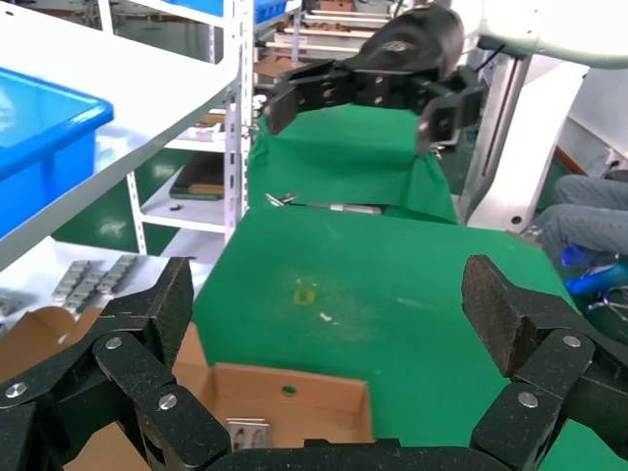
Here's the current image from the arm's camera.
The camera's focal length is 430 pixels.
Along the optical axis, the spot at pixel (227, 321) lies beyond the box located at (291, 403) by 11.1 cm.
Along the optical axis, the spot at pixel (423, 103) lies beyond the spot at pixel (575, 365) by 20.2 cm.
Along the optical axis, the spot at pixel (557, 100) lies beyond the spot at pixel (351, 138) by 31.6 cm.
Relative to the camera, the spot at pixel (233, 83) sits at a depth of 63.6 cm.
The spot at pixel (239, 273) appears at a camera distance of 69.2 cm.
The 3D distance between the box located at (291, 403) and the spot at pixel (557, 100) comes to 160.9 cm.
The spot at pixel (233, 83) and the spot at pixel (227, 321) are 35.1 cm apart.
